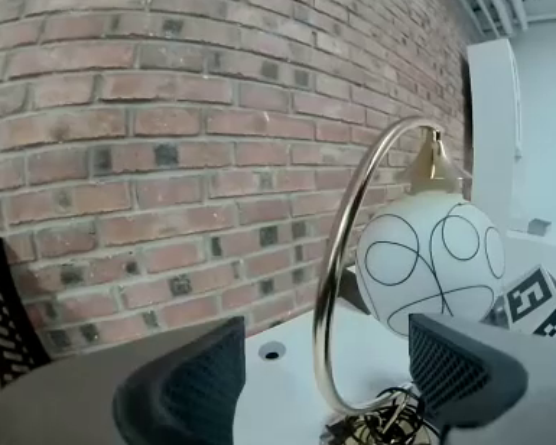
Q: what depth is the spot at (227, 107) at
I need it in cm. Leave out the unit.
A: 38.4
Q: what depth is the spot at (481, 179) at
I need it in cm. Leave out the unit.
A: 89.0
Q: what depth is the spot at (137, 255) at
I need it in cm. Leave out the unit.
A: 36.2
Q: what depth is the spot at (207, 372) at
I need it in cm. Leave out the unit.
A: 6.7
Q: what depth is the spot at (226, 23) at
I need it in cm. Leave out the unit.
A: 33.9
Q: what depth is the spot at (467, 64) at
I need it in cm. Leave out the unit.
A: 89.0
